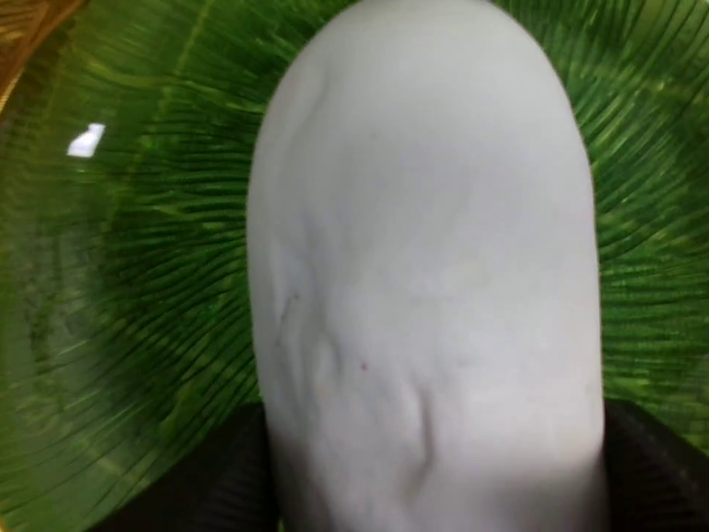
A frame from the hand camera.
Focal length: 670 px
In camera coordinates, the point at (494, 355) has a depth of 0.08 meters.
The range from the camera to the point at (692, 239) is 0.17 meters.
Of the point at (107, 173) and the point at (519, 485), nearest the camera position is the point at (519, 485).
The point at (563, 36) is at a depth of 0.19 meters.
